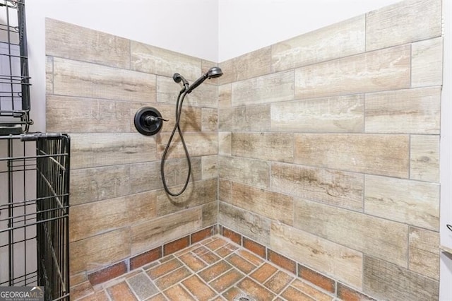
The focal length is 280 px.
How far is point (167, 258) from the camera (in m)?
1.83
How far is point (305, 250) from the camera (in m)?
1.60
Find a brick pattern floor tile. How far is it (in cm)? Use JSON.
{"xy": [172, 278], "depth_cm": 162.6}
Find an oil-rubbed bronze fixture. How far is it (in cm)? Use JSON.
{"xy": [148, 121], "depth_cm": 169.1}
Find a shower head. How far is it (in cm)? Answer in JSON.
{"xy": [204, 77], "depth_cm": 169.9}
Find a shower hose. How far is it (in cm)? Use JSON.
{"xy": [183, 140], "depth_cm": 187.1}
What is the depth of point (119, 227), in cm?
164.0
